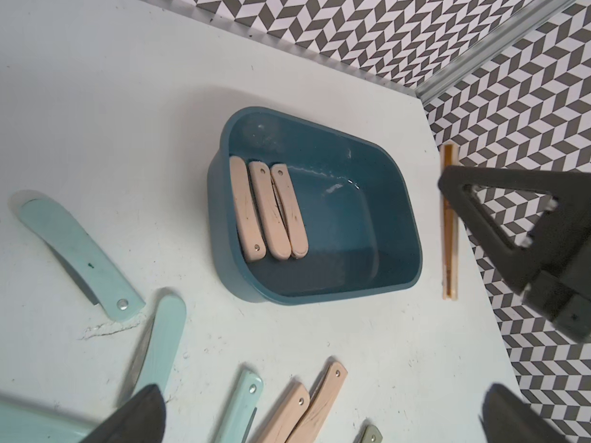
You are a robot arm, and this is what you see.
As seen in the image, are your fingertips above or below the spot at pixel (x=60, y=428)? The fingertips appear above the spot at pixel (x=60, y=428) in the image.
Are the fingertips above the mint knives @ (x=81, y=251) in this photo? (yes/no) No.
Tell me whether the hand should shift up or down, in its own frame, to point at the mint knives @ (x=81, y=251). It's down.
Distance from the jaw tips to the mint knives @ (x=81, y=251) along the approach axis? 0.120 meters along the approach axis.
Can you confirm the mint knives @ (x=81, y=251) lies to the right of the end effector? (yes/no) no
